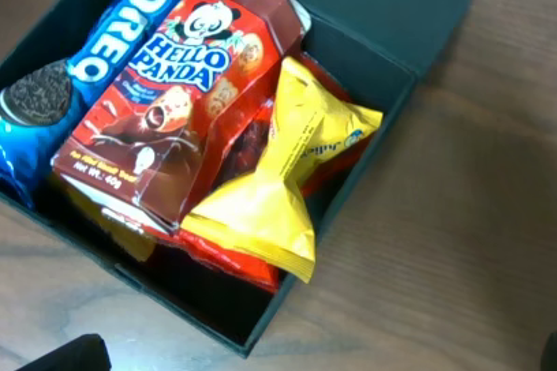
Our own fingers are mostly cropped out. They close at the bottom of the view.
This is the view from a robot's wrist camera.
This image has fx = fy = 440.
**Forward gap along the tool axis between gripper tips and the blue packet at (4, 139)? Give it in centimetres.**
It's 13 cm.

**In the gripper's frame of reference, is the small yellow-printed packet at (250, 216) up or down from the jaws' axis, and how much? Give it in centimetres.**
The up/down move of the end effector in its own frame that lines it up with the small yellow-printed packet at (250, 216) is 2 cm down.

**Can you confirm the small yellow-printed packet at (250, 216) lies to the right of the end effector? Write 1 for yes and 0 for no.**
0

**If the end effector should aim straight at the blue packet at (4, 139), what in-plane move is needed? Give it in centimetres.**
15 cm to the left and 1 cm up in the gripper's own frame.

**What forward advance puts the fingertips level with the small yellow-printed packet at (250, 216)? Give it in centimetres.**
Approximately 12 cm.

